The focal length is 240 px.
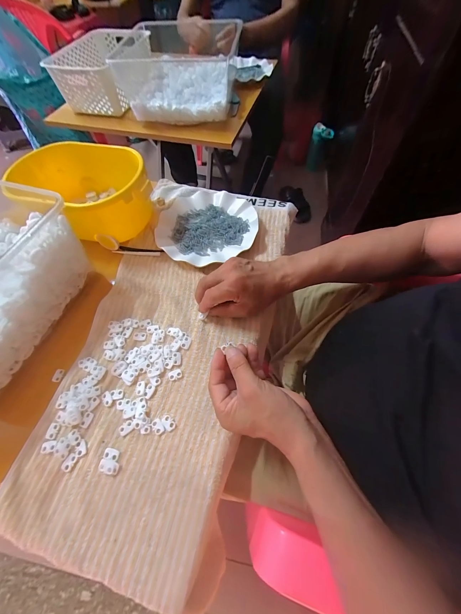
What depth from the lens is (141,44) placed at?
722 mm

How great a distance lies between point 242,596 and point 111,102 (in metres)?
1.311

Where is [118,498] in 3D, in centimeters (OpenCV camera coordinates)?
(-12.6, 21.6, 27.0)

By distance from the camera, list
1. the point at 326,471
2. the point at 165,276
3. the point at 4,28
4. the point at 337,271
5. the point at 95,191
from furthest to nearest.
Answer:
the point at 4,28 > the point at 95,191 > the point at 165,276 > the point at 337,271 > the point at 326,471

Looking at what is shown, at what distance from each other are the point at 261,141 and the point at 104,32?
75.7cm

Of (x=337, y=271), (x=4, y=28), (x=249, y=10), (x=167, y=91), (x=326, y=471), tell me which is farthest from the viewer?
(x=249, y=10)

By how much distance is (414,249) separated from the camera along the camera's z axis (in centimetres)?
33.7

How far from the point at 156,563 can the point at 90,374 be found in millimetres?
224

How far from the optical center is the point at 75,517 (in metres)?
0.263

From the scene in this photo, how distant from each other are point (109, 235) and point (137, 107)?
455mm

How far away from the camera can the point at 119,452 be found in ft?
0.956

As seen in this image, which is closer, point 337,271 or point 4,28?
point 337,271

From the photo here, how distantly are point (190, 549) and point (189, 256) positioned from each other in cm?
38.2

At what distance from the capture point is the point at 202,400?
317 mm

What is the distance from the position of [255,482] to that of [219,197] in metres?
0.484

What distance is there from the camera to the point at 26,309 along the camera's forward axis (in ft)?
1.025

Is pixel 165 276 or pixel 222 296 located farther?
pixel 165 276

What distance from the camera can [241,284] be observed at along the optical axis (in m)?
0.308

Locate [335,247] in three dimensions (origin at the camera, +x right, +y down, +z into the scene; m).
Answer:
(0.160, -0.091, 0.366)

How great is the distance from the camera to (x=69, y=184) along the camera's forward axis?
0.487 m

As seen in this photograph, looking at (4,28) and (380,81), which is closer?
(380,81)

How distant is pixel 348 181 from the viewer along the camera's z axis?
1.136 meters

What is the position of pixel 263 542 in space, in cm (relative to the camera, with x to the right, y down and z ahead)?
(3.7, 26.4, 26.9)
